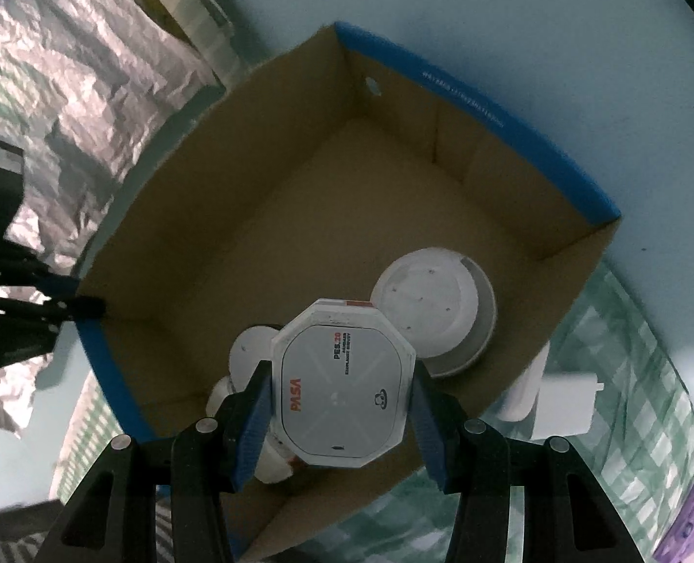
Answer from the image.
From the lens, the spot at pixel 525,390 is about 0.169 m away.
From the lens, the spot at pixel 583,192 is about 0.120 m away.
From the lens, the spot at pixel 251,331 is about 0.188 m away.
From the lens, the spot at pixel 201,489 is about 0.049 m away.
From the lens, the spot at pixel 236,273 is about 0.268 m away.
